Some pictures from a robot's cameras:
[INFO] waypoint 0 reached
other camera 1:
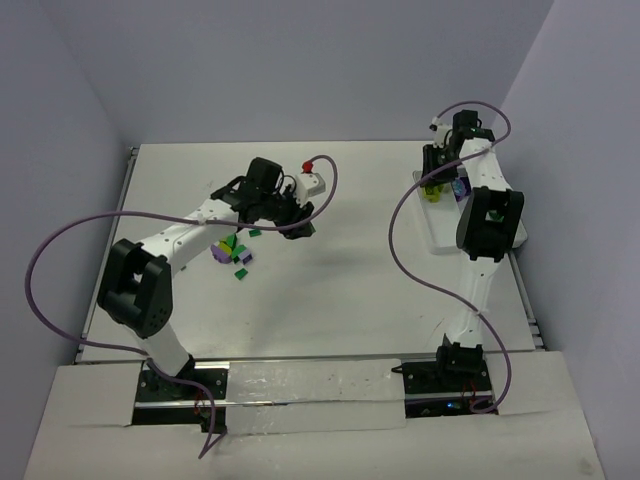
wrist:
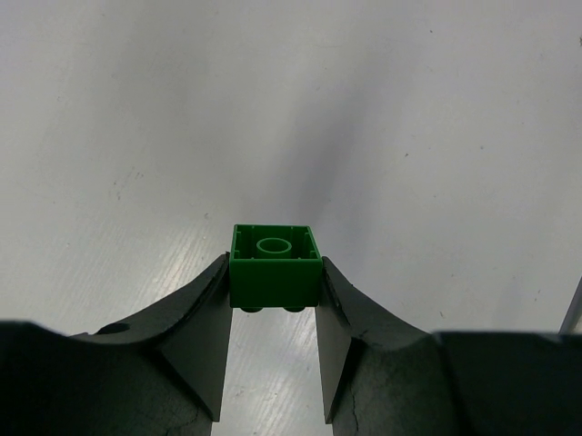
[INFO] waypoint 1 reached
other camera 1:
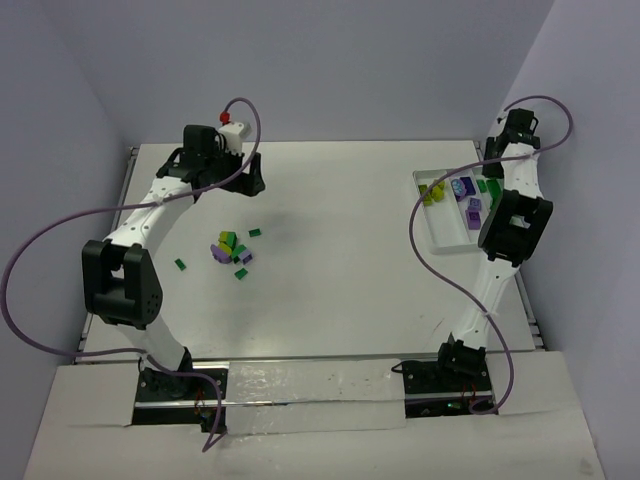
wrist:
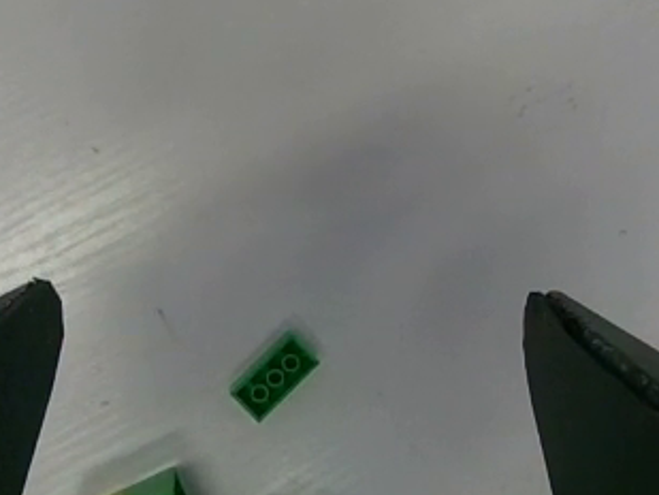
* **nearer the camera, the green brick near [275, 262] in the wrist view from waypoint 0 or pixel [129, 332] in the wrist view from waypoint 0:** pixel [129, 332] in the wrist view from waypoint 0
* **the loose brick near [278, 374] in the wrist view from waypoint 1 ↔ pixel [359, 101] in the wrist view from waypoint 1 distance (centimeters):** 10.9
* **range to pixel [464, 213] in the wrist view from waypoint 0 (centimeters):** 29.9
